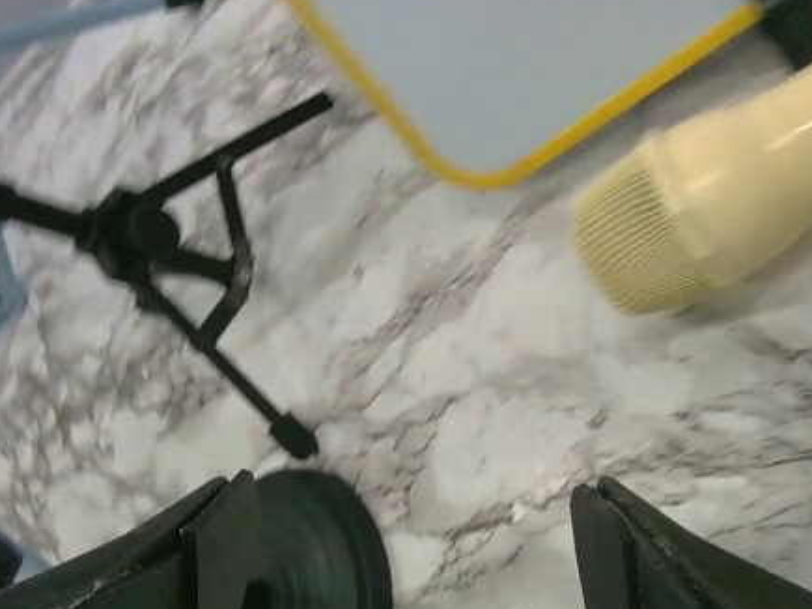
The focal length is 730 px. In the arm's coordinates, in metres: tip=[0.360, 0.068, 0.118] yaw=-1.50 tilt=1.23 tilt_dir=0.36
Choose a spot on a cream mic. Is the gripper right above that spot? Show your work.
Cream mic: at (777, 152)
Going straight down, the gripper lands at: (638, 525)
Offset right in the image ≈ 0.064 m
Offset up in the image ≈ 0.081 m
Image right, in the arm's axes = (cos(yaw), sin(yaw)) = (cos(-1.50), sin(-1.50)) = (0.071, -0.997)
Image up, in the arm's axes = (-sin(yaw), cos(yaw)) = (0.997, 0.071)
Move = offset right × image right + offset up × image up = 0.064 × (0.071, -0.997) + 0.081 × (0.997, 0.071) = (0.085, -0.058) m
New position = tip + move = (0.360, 0.068) + (0.085, -0.058) = (0.445, 0.010) m
Length of the move = √(0.085² + (-0.058)²) = 0.103 m
Lined up (within 0.02 m)? 0.103 ≥ 0.02, so no
